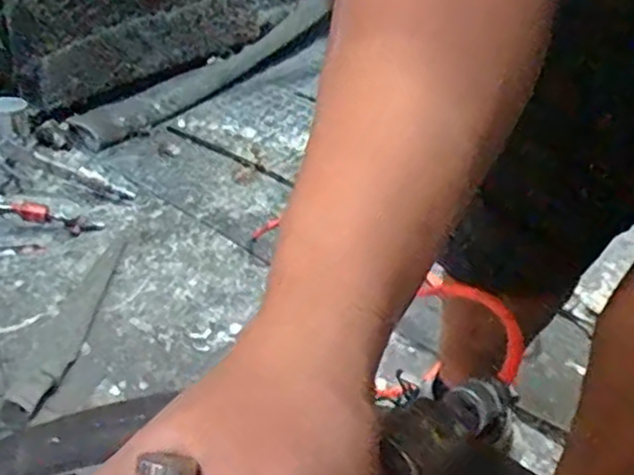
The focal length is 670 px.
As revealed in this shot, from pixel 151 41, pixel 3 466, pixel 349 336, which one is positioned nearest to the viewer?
pixel 349 336

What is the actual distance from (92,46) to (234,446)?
1422 mm

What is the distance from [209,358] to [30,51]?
78.2 centimetres

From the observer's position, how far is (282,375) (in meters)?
0.195

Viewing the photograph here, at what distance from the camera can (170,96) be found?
1590 millimetres

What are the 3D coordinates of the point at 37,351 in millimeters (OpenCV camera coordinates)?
(-399, 163, 917)

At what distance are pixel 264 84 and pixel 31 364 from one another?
0.983 meters

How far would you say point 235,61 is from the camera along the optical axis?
5.705 feet

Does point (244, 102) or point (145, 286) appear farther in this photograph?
point (244, 102)

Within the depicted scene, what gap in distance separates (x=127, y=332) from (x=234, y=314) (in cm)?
16.3

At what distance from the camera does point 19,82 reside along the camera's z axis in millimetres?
1283

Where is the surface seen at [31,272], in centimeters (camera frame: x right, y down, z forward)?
(-46.7, 5.7, 105.3)

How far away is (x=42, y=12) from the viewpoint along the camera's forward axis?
1.288 meters

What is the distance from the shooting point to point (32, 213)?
1138mm

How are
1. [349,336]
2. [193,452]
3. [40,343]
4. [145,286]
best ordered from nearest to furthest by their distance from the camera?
[193,452], [349,336], [40,343], [145,286]

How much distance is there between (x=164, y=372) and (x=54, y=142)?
657 millimetres

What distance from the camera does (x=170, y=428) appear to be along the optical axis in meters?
0.183

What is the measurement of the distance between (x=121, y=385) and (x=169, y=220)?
0.395 meters

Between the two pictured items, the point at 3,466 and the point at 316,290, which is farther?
the point at 3,466

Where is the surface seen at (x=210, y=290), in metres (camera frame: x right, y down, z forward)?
(-0.174, 0.086, 1.070)

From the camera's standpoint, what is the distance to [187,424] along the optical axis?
7.18 inches

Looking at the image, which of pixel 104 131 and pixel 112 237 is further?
pixel 104 131

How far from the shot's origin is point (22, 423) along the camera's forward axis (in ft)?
2.733
